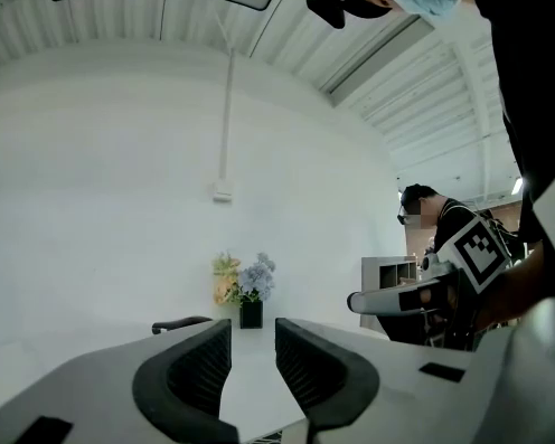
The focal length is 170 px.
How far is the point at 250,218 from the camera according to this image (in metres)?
0.819

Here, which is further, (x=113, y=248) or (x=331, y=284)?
(x=331, y=284)

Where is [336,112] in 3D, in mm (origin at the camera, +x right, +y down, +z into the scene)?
(623, -1135, 1595)

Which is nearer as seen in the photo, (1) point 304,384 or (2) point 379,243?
(1) point 304,384

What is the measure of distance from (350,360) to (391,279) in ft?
4.829

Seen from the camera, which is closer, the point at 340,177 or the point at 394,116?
the point at 340,177

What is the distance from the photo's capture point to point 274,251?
2.762 feet

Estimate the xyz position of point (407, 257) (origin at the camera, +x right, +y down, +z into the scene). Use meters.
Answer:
(1.364, 0.338, 1.539)

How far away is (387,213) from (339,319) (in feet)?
3.873

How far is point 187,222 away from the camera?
667mm

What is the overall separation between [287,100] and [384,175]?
1.307m

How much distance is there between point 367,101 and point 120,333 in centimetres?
281.6

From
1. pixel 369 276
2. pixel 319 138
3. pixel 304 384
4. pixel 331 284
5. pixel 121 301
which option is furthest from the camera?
pixel 319 138

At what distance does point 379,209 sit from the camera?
1509mm

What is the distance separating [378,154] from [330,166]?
1060mm

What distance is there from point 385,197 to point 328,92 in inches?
50.71

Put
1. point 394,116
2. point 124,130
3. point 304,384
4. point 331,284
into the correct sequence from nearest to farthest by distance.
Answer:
point 304,384, point 124,130, point 331,284, point 394,116

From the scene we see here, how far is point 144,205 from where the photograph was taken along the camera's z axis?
590 millimetres

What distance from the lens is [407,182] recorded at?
3.284m

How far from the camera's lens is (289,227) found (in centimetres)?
92.2

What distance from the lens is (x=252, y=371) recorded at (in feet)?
1.216

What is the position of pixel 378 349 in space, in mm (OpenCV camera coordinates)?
(51, 59, 63)

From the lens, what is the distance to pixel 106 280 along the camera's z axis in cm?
44.1
